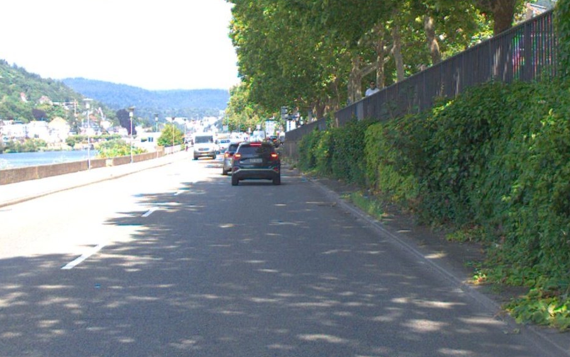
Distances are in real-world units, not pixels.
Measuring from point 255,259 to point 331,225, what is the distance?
19.2 feet

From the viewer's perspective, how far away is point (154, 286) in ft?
35.7

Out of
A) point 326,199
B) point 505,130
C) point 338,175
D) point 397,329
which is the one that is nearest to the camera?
point 397,329

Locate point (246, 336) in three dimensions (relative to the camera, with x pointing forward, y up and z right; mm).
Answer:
(8025, -1181, -299)

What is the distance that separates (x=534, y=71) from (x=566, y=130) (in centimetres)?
436

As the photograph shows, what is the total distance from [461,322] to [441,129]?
6.40 metres

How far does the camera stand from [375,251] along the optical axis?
14307 mm

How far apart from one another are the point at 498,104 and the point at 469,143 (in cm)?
150

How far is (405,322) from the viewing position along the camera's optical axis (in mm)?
8735

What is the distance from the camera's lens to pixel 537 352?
753 cm

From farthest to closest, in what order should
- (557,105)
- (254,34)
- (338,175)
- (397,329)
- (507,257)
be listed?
(254,34) > (338,175) > (507,257) > (557,105) > (397,329)

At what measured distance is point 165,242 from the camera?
1573 centimetres

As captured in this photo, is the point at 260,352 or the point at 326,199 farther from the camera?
the point at 326,199

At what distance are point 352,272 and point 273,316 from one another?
3085 mm

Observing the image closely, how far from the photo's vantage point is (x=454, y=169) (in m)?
14.8

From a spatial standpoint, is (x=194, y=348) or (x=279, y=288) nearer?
(x=194, y=348)

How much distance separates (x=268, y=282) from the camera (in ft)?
36.5

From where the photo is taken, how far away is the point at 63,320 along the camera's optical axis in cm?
879

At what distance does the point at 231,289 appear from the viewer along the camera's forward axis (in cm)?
1057

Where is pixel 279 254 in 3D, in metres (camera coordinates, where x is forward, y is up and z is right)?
(14.07, -0.99, -0.08)

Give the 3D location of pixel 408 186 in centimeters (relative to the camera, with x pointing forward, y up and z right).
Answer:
(2067, -16, 251)

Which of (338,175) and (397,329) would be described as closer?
(397,329)

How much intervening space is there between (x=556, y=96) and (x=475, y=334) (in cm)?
322
